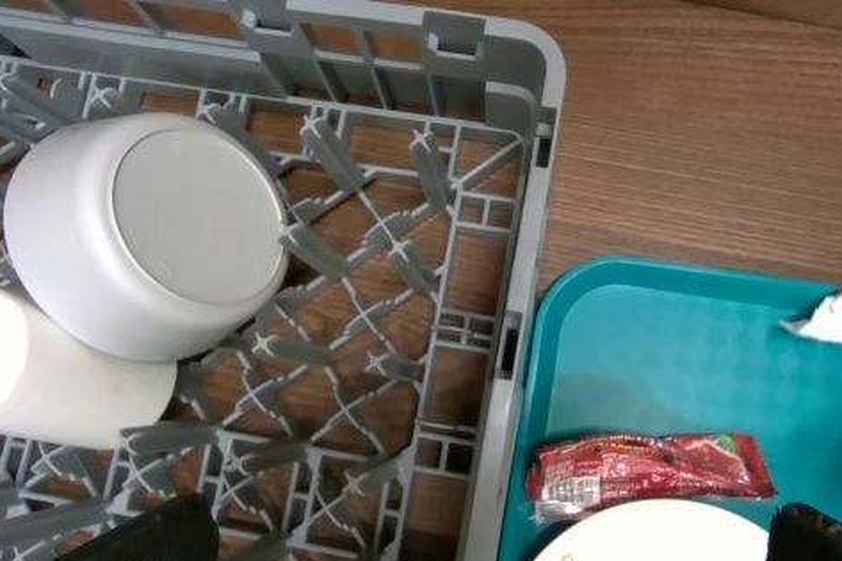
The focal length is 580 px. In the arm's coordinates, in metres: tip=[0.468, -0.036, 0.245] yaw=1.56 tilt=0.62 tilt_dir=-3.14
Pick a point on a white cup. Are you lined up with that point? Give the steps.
White cup: pixel (143, 211)
Spot straight below the gripper: (493, 459)
Gap right in the image: about -0.145 m
Gap up in the image: about 0.098 m
Image right, in the arm's axes = (cos(yaw), sin(yaw)) = (cos(1.56), sin(1.56)) = (0.011, 1.000)
Image up, in the arm's axes = (-sin(yaw), cos(yaw)) = (-1.000, 0.011)
Move = gap right * image right + gap up * image up = -0.145 * (0.011, 1.000) + 0.098 * (-1.000, 0.011) = (-0.100, -0.144) m
Target = tip + move = (0.468, -0.036) + (-0.100, -0.144) = (0.368, -0.180) m
Distance to move = sqrt((-0.100)^2 + (-0.144)^2) = 0.175 m
Lined up (within 0.02 m)? 0.175 >= 0.02, so no
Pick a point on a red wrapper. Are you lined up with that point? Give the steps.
Red wrapper: pixel (593, 472)
Spot straight below the gripper: (493, 459)
Gap right in the image: about 0.054 m
Gap up in the image: about -0.011 m
Image right, in the arm's axes = (cos(yaw), sin(yaw)) = (cos(1.56), sin(1.56)) = (0.011, 1.000)
Image up, in the arm's axes = (-sin(yaw), cos(yaw)) = (-1.000, 0.011)
Move = gap right * image right + gap up * image up = 0.054 * (0.011, 1.000) + (-0.011) * (-1.000, 0.011) = (0.012, 0.054) m
Target = tip + move = (0.468, -0.036) + (0.012, 0.054) = (0.480, 0.018) m
Distance to move = sqrt(0.012^2 + 0.054^2) = 0.055 m
Lined up (within 0.02 m)? 0.055 >= 0.02, so no
